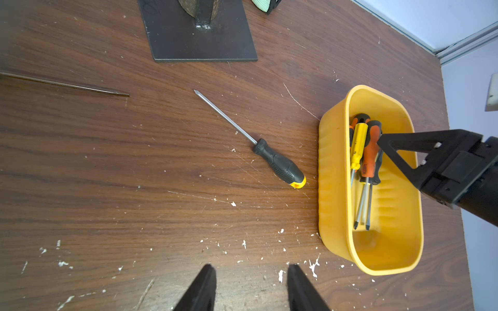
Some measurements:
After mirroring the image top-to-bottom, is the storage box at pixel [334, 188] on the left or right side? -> Right.
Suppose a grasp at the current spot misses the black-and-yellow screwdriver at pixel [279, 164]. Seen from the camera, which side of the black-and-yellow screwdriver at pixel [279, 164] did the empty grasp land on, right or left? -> Left.
